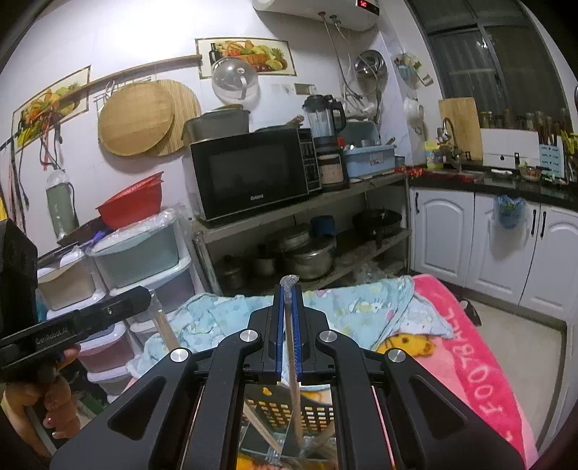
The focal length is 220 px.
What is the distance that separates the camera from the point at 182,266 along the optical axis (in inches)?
26.82

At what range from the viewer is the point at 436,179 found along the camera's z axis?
1.002 meters

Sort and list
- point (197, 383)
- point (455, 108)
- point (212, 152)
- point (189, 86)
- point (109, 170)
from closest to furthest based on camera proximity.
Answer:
1. point (197, 383)
2. point (212, 152)
3. point (109, 170)
4. point (189, 86)
5. point (455, 108)

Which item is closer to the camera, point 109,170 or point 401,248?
point 109,170

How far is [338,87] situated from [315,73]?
0.194 metres

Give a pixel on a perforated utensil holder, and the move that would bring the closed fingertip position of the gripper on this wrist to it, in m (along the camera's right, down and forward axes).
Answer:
[311, 412], offset (0.029, 0.177, 0.078)

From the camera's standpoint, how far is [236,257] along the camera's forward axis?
105.6 cm

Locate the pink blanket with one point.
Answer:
[481,362]

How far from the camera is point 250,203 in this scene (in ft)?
2.393

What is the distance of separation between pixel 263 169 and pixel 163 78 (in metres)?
0.750

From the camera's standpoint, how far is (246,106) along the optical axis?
3.268 feet

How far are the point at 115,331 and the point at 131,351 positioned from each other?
11.4 cm

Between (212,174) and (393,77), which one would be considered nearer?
(212,174)

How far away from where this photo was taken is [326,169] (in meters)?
0.888

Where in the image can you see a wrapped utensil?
(291, 347)

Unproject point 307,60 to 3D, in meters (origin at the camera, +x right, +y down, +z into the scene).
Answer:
(0.132, -1.143, 1.092)

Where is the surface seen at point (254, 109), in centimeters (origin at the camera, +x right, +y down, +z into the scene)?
(-17.0, -67.1, 102.1)

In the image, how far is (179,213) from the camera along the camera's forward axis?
661mm

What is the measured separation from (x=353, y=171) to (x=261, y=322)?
104.0cm

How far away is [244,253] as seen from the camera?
110.7cm
